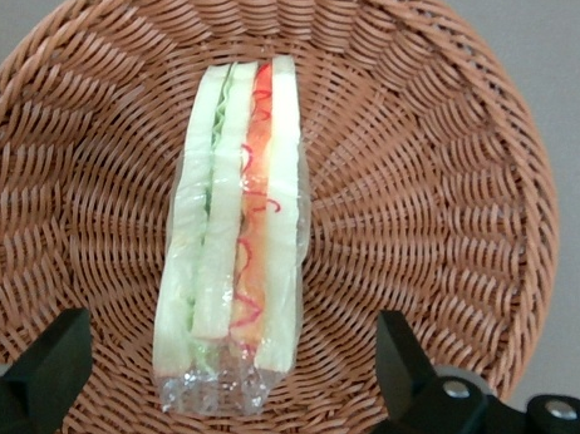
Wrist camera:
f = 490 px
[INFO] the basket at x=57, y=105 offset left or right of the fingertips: Left by 9.7cm
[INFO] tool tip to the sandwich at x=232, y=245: 2.6cm
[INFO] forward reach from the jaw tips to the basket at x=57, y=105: 9.5cm
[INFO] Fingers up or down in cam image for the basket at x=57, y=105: Up
